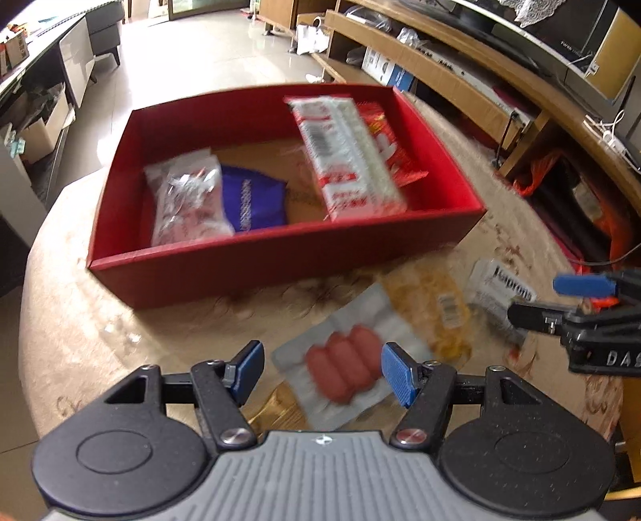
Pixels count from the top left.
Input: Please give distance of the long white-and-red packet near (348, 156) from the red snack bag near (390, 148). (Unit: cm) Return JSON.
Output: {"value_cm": 4.9}
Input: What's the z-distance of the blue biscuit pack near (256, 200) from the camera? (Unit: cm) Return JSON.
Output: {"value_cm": 23.1}
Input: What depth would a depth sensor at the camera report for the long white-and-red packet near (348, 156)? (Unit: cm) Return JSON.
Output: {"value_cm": 20.4}
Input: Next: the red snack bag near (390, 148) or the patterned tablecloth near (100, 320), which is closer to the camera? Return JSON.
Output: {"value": "patterned tablecloth"}
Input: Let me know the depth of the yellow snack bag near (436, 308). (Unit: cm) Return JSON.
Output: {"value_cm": 19.9}
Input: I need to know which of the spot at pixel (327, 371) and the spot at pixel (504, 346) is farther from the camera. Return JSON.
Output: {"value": "spot at pixel (504, 346)"}
